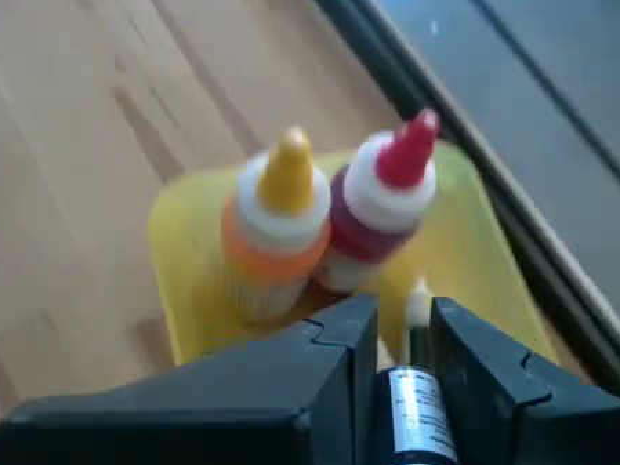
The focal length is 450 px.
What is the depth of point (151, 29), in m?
0.251
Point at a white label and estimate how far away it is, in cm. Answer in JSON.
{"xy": [417, 402], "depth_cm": 8.4}
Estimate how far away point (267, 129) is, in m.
0.247
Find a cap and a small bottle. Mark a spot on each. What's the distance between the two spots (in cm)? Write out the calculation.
Cap: at (402, 160), depth ≈ 12.8 cm
Small bottle: at (272, 224), depth ≈ 12.1 cm
Offset in the image plane ≈ 4.0 cm
Depth offset = 12.8 − 12.1 = 0.7 cm
Total distance = √(offset in the image plane² + depth offset²) = √(4.0² + 0.7²) = 4.1 cm
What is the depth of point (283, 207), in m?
0.119
